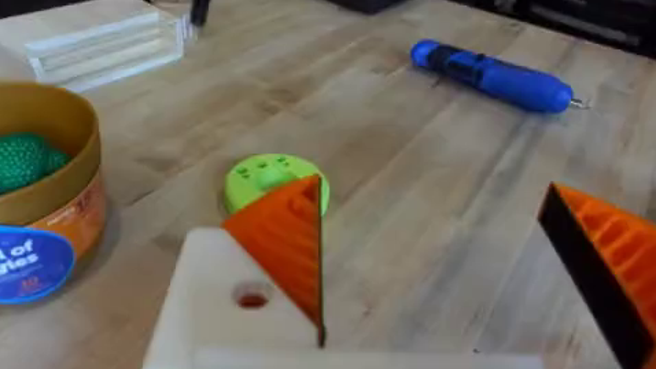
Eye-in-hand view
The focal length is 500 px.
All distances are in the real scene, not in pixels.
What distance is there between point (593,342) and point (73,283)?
0.361 m
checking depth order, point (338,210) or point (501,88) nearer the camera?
point (338,210)
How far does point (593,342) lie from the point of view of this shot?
0.353 m
